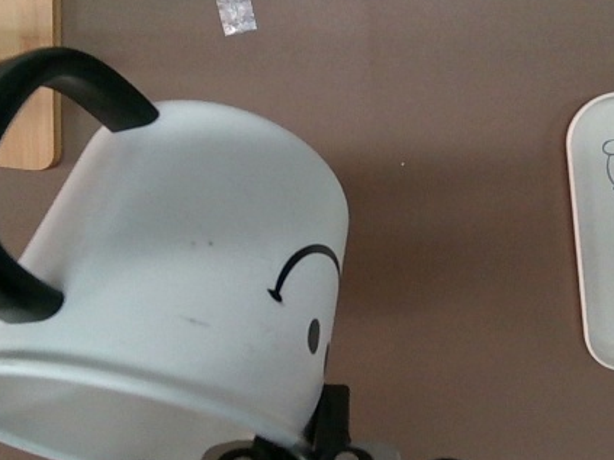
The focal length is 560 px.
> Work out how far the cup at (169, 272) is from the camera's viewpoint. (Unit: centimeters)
approx. 12.3 cm
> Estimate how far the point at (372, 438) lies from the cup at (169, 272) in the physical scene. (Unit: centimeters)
approx. 39.0 cm
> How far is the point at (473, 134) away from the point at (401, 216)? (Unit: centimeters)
approx. 8.1 cm
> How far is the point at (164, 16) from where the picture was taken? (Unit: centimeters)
approx. 39.6 cm
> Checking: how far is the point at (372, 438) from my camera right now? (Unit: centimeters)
approx. 46.7 cm
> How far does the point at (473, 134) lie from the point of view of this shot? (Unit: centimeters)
approx. 39.9 cm
